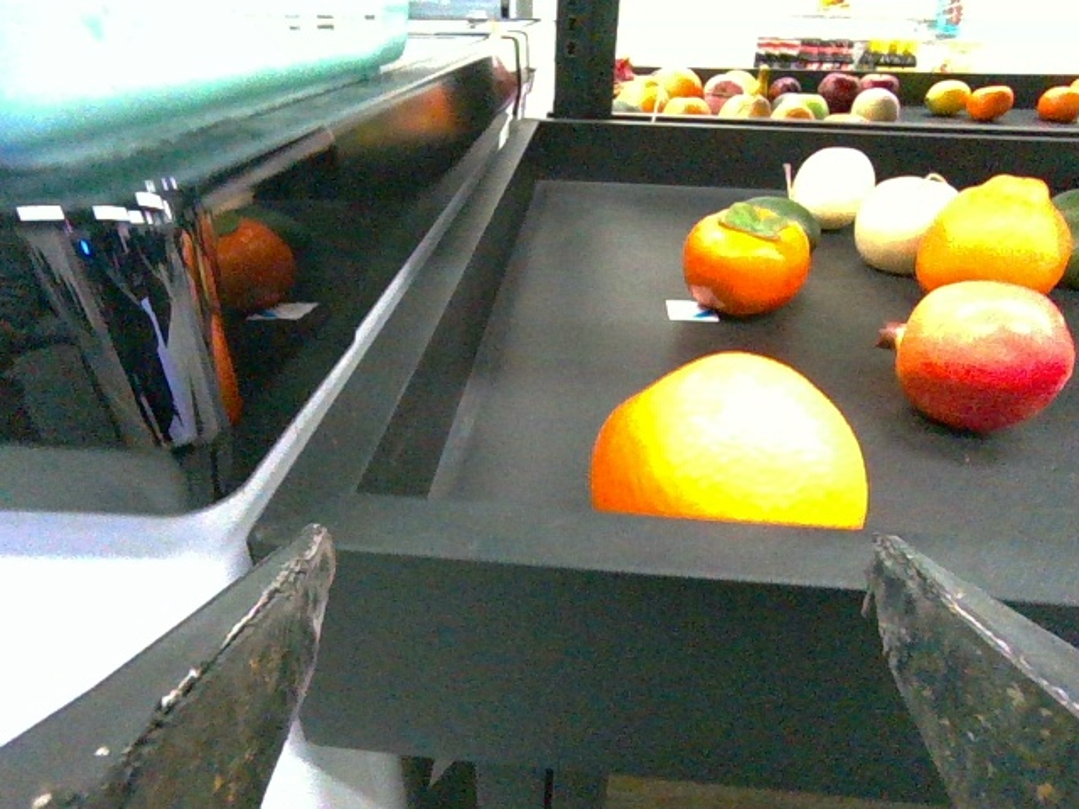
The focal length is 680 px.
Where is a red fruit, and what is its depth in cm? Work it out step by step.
Pixel: (983, 346)
Edge pixels: (950, 285), (1016, 422)
Size in the image = sqrt((1016 - 950)^2 + (422 - 285)^2) = 152 px
Actual size ≈ 7.1 cm
Depth = focal length * actual size / size in the image = 680 * 7.1 / 152 = 31.8 cm
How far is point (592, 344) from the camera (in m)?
0.440
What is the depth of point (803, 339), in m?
0.444
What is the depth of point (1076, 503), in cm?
29.1
